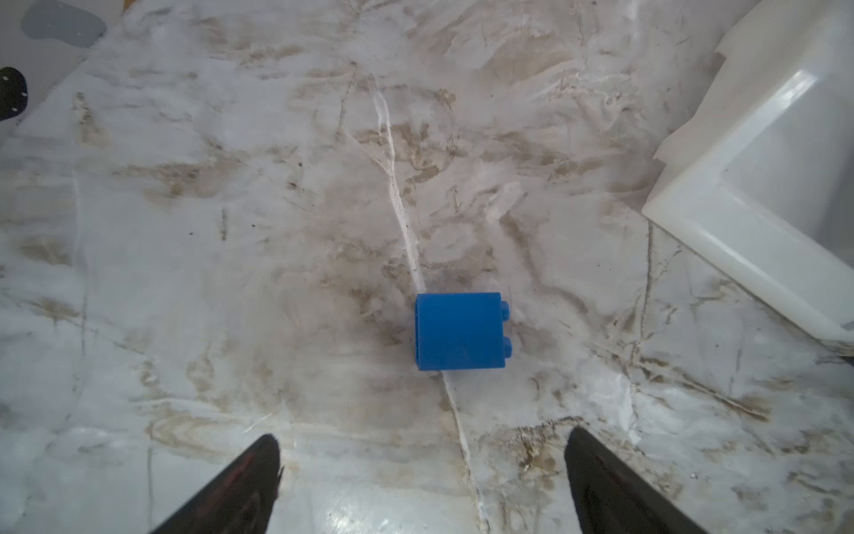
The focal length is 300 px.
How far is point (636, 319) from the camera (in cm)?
17.2
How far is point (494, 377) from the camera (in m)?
0.163
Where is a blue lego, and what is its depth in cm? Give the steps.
Pixel: (461, 340)
Edges: (415, 332), (502, 330)
Apparent size = √((502 - 415)² + (332 - 330)²) = 87 px
Real size ≈ 4.0 cm
Depth = focal length × real size / apparent size = 300 × 4.0 / 87 = 13.8 cm
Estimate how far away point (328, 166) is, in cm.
17.4
